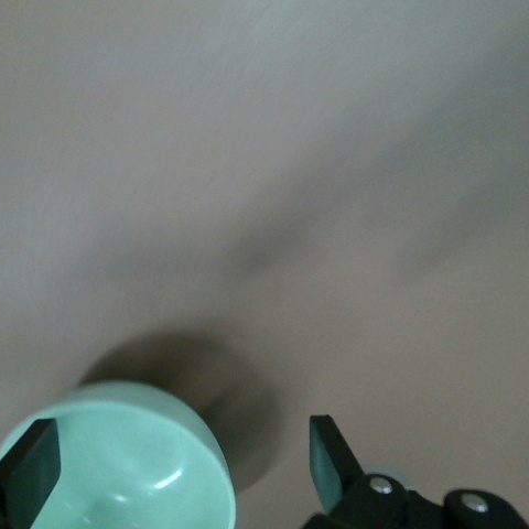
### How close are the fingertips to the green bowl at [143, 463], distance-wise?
~12cm

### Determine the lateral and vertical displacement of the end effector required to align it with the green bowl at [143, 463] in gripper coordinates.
3cm left, 7cm down

